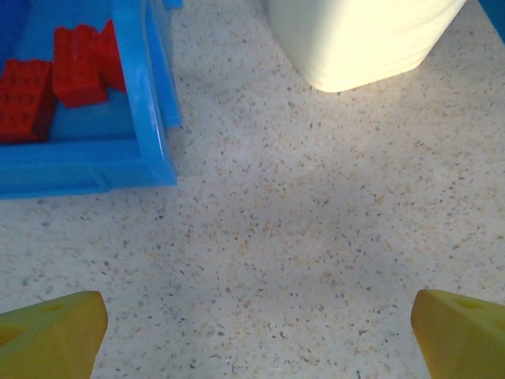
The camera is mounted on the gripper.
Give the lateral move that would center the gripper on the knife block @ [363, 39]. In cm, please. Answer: Approximately 7.4 centimeters right.
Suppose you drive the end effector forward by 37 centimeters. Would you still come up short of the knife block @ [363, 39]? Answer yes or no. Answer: No
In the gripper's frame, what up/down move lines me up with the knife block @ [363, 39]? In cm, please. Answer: It's 7.3 centimeters up in the gripper's frame.
